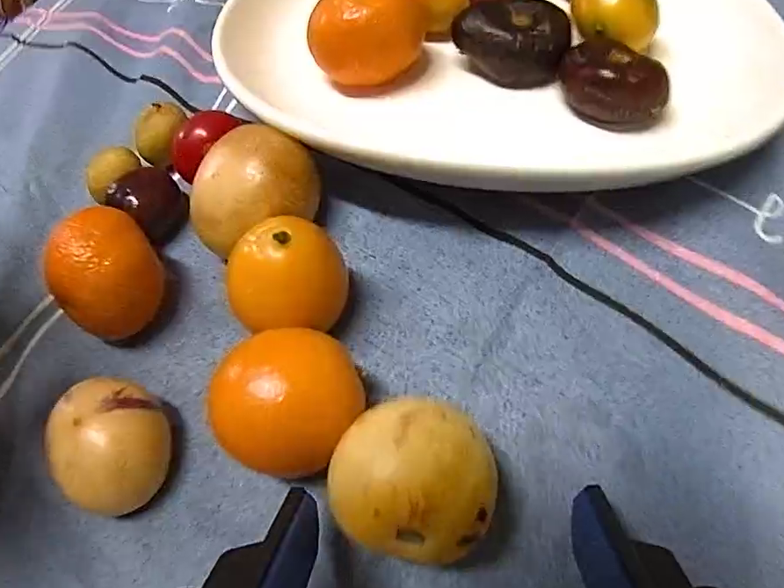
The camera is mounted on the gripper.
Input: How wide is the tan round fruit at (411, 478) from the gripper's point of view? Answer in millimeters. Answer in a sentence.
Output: The real-world width of the tan round fruit at (411, 478) is close to 37 mm.
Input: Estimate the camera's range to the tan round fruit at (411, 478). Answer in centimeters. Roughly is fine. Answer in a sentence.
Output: The tan round fruit at (411, 478) is at a depth of 11 cm.
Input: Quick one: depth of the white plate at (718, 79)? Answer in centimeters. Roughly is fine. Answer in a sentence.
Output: The range from the camera to the white plate at (718, 79) is 18 cm.
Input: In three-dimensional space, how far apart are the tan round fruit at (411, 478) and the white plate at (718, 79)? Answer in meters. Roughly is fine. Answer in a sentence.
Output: The actual distance between the tan round fruit at (411, 478) and the white plate at (718, 79) is close to 0.20 m.
